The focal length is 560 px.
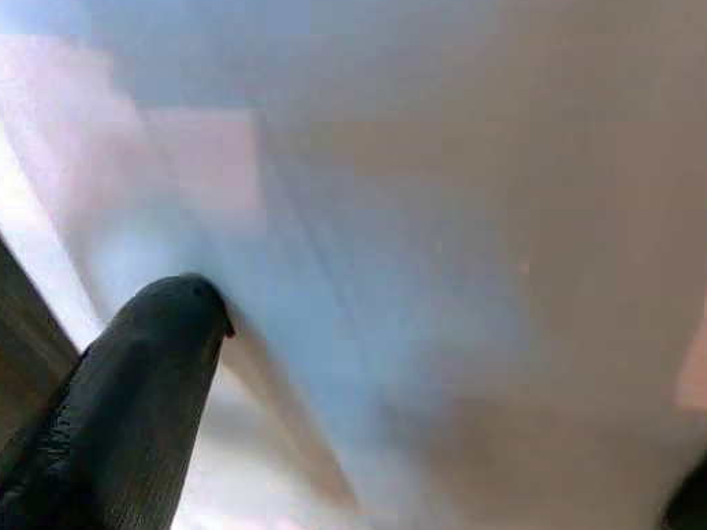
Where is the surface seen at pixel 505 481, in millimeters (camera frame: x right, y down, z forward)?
(25, 36, 90)

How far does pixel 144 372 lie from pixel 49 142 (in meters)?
0.04

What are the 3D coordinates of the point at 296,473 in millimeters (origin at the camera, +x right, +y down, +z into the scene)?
(-13, 47, 125)

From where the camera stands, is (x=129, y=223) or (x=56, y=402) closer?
(x=56, y=402)

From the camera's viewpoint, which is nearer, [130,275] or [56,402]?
[56,402]

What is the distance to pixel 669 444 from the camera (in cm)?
7.5

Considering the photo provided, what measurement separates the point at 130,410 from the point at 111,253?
41 millimetres

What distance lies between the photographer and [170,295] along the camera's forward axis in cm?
8.0

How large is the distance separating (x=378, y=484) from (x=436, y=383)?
35 millimetres

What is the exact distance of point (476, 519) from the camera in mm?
101

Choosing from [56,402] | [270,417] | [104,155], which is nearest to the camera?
[56,402]

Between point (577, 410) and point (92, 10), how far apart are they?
8.3 cm

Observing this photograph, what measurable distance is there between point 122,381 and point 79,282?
0.05m

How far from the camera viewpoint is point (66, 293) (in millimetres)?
111

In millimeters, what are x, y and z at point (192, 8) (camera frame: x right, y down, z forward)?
(-19, -30, 64)

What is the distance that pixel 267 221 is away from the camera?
0.08 m

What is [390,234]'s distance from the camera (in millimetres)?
72

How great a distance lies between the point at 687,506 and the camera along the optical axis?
73 millimetres

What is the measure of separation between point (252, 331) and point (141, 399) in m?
0.03

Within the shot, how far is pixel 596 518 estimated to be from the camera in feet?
0.30

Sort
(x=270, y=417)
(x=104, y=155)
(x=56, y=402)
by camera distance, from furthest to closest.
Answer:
(x=270, y=417), (x=104, y=155), (x=56, y=402)

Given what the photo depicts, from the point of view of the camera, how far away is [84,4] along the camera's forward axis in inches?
2.69

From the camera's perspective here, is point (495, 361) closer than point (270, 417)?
Yes
